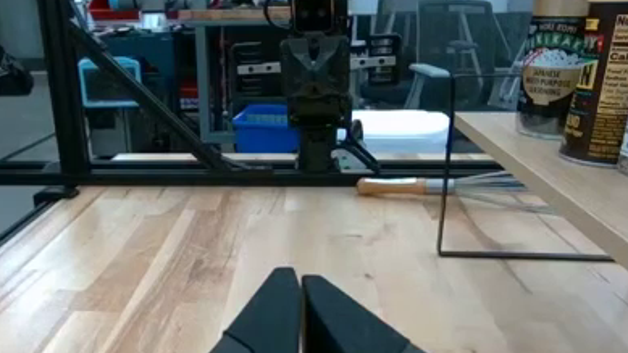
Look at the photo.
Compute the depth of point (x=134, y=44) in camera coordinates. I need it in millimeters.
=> Approximately 2593 mm
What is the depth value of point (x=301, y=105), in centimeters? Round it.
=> Approximately 71 cm
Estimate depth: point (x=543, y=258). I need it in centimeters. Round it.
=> Approximately 55 cm
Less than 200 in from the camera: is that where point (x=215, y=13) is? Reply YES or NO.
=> YES
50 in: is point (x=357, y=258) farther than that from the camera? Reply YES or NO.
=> NO
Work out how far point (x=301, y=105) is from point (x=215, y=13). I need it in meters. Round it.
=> Approximately 1.81 m
